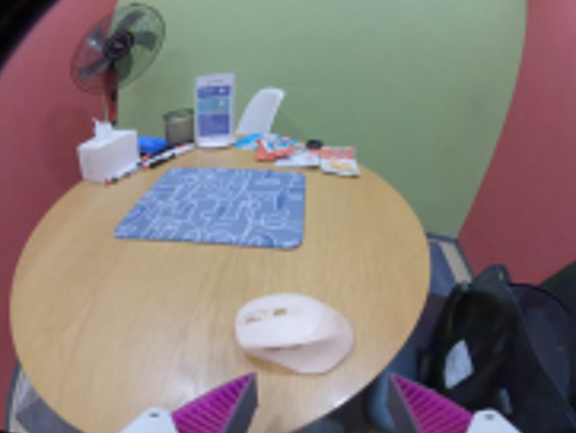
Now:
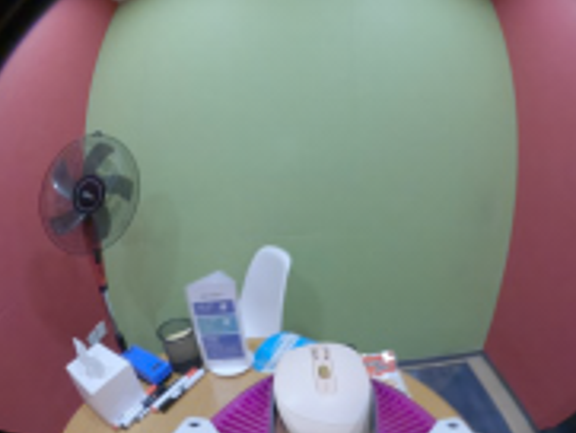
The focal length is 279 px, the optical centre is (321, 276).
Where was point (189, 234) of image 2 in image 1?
hidden
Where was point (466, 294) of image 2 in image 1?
[447, 175]
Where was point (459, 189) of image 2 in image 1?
[454, 80]
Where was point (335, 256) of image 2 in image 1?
[328, 109]
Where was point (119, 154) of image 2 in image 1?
[149, 17]
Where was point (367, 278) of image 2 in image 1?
[354, 134]
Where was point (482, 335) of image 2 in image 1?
[458, 224]
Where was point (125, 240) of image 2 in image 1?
[137, 90]
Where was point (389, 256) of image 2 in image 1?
[378, 118]
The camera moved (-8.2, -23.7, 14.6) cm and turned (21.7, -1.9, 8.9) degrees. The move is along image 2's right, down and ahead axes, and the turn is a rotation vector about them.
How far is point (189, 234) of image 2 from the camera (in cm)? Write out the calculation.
Match in image 1: hidden, so can't triangulate
Estimated depth ≈ 122.7 cm
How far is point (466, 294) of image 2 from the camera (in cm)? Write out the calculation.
Match in image 1: (447, 175)
Lens distortion: too large to triangulate
Estimated depth ≈ 145.3 cm
